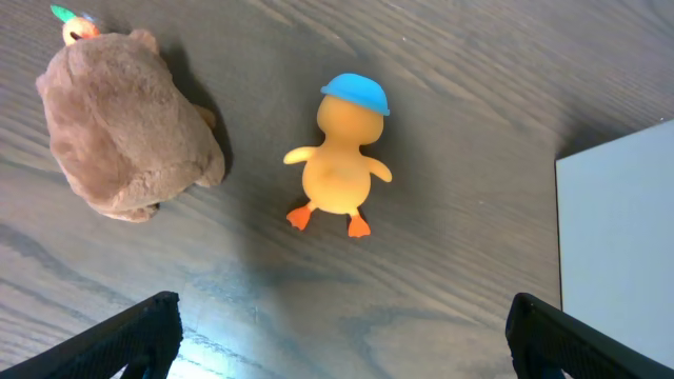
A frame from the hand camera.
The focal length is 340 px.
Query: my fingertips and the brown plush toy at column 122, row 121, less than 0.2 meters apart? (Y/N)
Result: Y.
